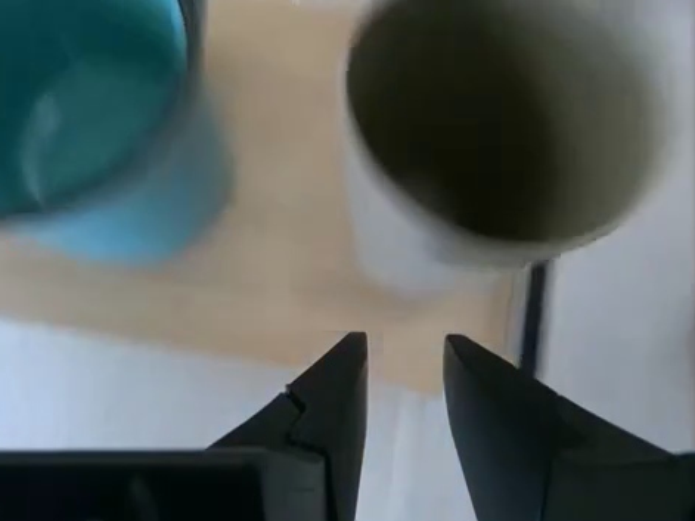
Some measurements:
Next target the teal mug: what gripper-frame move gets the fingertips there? 6.5 inches to the left / 1.5 inches up / 5.8 inches forward
